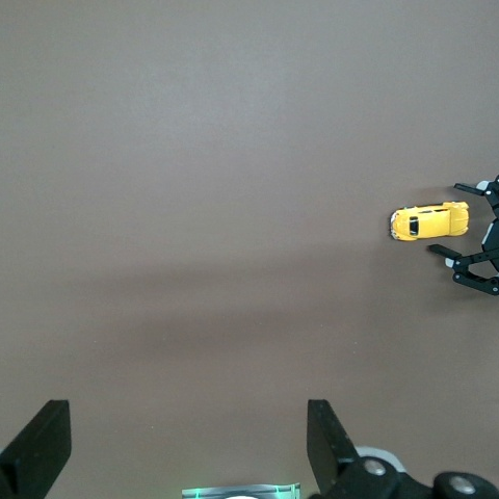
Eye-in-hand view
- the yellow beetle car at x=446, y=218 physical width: 1.7 inches.
